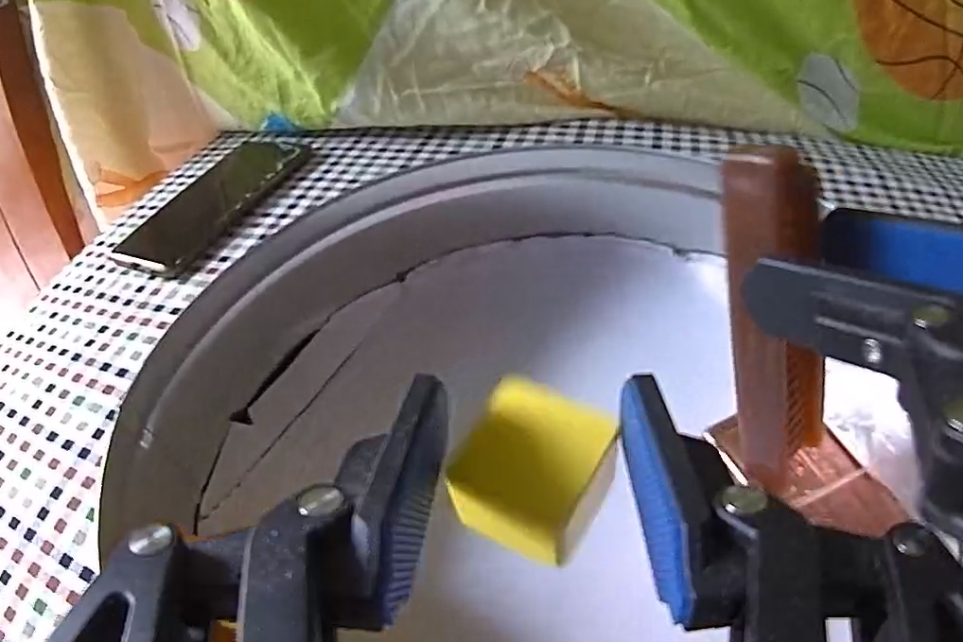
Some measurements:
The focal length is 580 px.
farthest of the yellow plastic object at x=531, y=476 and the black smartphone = the black smartphone
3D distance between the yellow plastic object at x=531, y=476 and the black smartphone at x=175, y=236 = 31.2 cm
